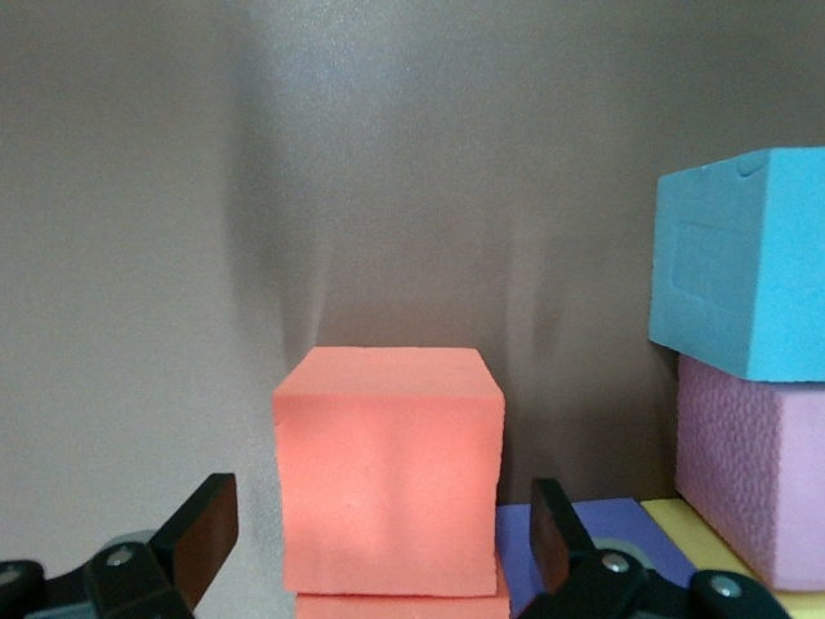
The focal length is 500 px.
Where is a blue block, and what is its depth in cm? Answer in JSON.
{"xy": [737, 303], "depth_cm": 13.8}
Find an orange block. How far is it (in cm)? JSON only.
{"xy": [388, 432], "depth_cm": 13.0}
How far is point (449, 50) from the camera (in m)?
0.174
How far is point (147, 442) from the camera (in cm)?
19.4
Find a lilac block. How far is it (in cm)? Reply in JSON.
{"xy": [620, 519], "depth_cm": 18.8}
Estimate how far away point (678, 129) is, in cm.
17.9
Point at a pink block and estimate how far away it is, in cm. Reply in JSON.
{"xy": [752, 437], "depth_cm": 14.8}
